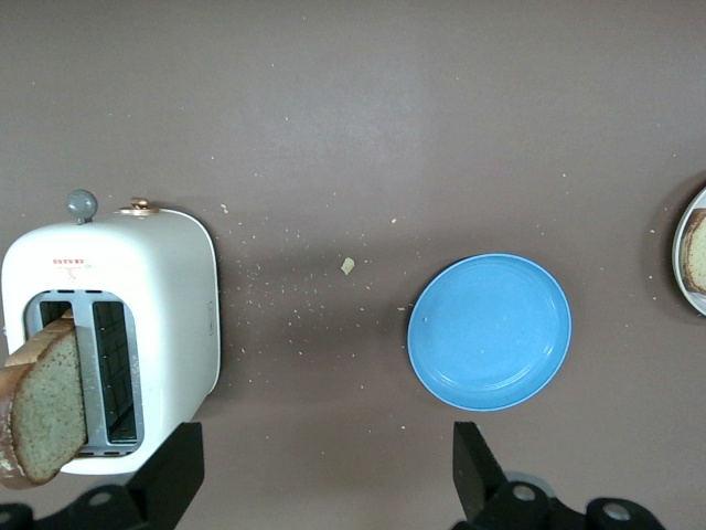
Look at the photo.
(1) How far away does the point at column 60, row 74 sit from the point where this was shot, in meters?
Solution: Close to 0.451 meters.
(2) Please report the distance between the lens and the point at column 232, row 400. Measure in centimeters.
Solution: It's about 53.7 centimeters away.
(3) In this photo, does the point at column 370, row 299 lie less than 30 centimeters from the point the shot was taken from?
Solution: Nope.
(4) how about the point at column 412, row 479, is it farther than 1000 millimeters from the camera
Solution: Nope.
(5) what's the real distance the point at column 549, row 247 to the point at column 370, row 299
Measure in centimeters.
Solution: Roughly 22.5 centimeters in a straight line.
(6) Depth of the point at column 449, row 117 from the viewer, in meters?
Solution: Maybe 0.477 meters.
